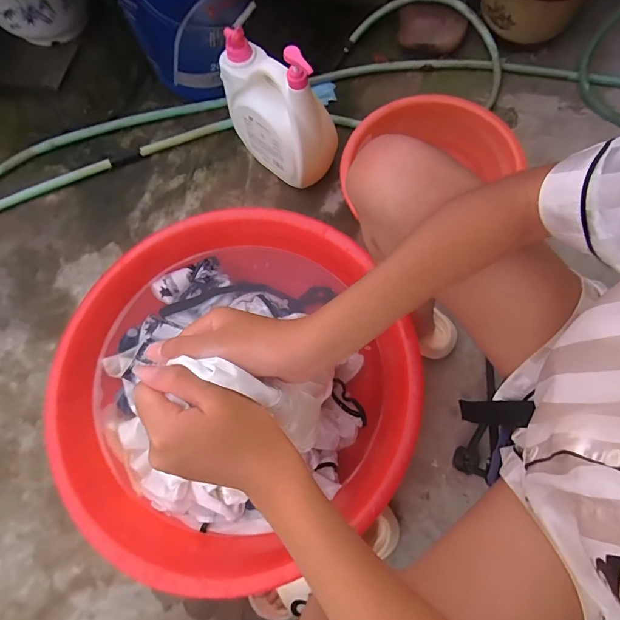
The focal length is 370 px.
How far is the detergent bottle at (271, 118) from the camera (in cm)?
76.3
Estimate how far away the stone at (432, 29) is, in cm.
95.8
